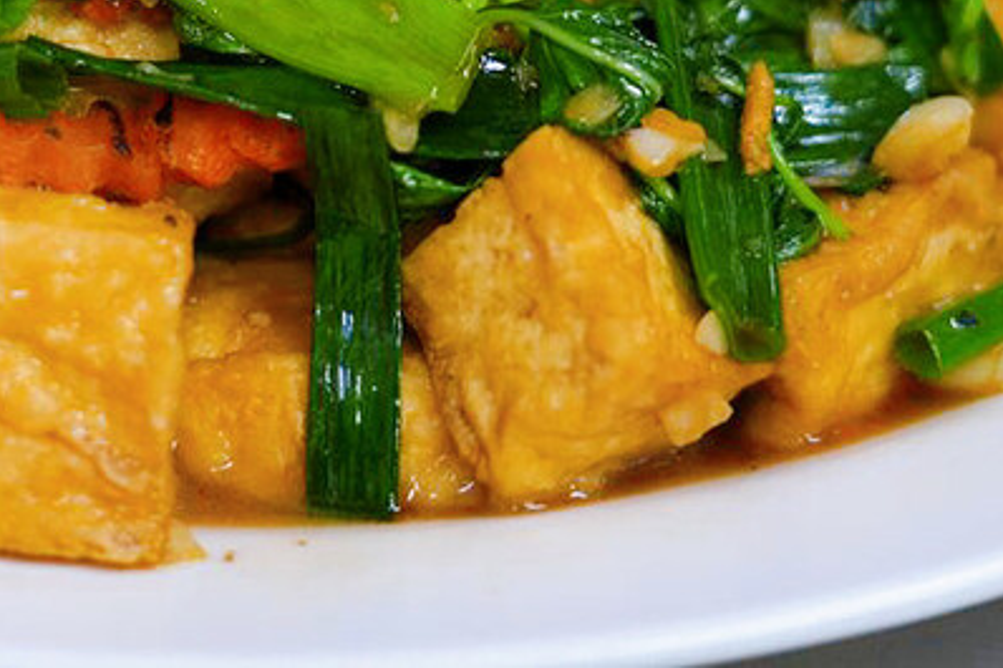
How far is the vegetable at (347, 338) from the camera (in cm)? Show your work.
Opposite edges: (352, 105), (352, 518)
Real size ≈ 4.9 cm
Size in pixels = 518 - 105 = 413 px
Focal length ≈ 3390 px
Distance = focal length * real size / size in pixels = 3390 * 4.9 / 413 = 40.2 cm
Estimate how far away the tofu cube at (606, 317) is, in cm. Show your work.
Opposite edges: (507, 158), (707, 435)
Real size ≈ 4.1 cm
Size in pixels = sqrt((707 - 507)^2 + (435 - 158)^2) = 342 px
Distance = focal length * real size / size in pixels = 3390 * 4.1 / 342 = 40.6 cm
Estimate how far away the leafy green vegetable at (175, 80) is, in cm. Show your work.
Opposite edges: (27, 43), (369, 112)
Real size ≈ 4.2 cm
Size in pixels = sqrt((369 - 27)^2 + (112 - 43)^2) = 349 px
Distance = focal length * real size / size in pixels = 3390 * 4.2 / 349 = 40.8 cm
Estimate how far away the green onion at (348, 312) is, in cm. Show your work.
Opposite edges: (353, 105), (353, 518)
Real size ≈ 4.9 cm
Size in pixels = 518 - 105 = 413 px
Distance = focal length * real size / size in pixels = 3390 * 4.9 / 413 = 40.2 cm
